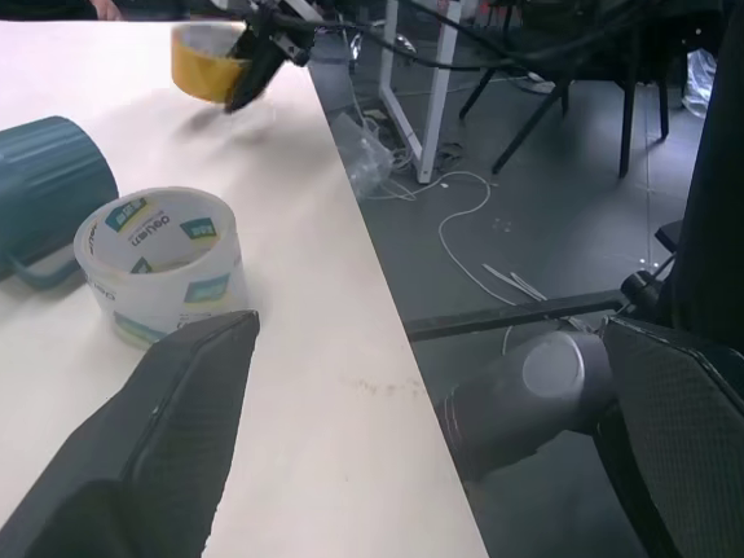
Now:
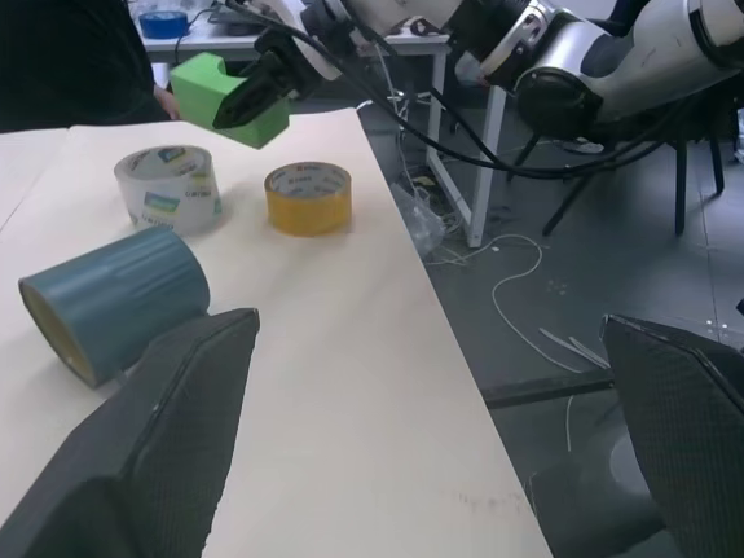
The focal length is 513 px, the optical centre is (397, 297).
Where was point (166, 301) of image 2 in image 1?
[70, 195]
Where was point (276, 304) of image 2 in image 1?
hidden
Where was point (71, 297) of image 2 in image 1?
out of view
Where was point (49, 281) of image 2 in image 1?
out of view
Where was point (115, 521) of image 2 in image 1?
on the gripper
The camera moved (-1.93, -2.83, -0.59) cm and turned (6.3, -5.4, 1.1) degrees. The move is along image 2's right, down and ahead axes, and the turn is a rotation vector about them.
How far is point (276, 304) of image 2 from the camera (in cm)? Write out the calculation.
In image 1: hidden, so can't triangulate
Depth ≈ 43.4 cm
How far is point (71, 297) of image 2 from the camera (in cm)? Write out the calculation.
In image 1: out of view, so can't triangulate
Depth ≈ 32.7 cm
